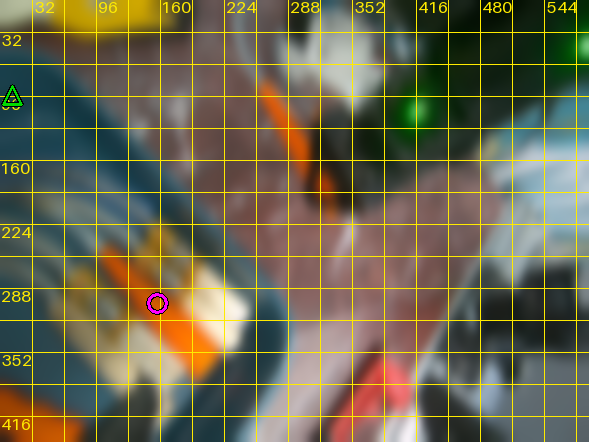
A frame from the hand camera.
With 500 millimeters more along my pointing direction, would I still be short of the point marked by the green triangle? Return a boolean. false
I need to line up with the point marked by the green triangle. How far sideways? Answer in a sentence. In the left-right direction, the point marked by the green triangle is displaced from the claw by 248 millimeters to the left.
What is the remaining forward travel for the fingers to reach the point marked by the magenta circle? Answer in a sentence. In the gripper's forward direction, the gap from the tips to the point marked by the magenta circle measures 132 millimeters.
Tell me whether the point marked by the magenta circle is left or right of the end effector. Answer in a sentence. Horizontally, the point marked by the magenta circle is offset from the gripper to the left.
